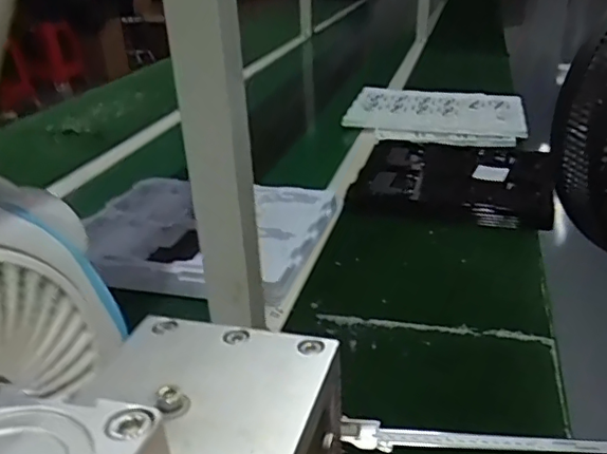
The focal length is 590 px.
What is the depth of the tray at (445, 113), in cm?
133.7
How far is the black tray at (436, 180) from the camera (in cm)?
103.4
